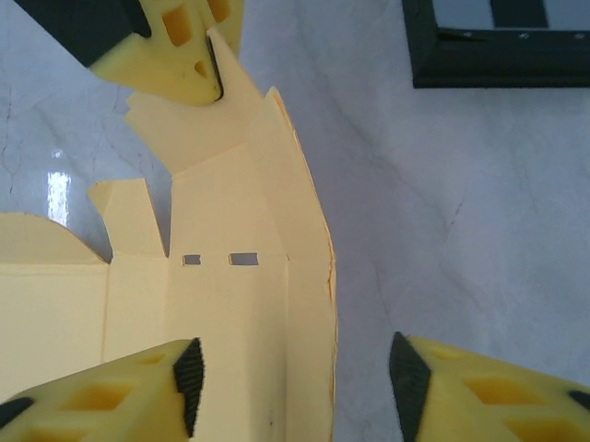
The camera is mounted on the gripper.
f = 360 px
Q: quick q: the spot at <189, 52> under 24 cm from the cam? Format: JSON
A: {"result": true}
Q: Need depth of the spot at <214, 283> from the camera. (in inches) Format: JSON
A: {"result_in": 6.3}
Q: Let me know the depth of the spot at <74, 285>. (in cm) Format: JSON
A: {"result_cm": 21.2}
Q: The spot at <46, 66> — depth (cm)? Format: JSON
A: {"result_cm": 24.6}
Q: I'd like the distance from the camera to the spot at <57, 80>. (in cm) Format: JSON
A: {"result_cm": 24.5}
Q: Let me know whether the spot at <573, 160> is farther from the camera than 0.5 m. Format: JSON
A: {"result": false}
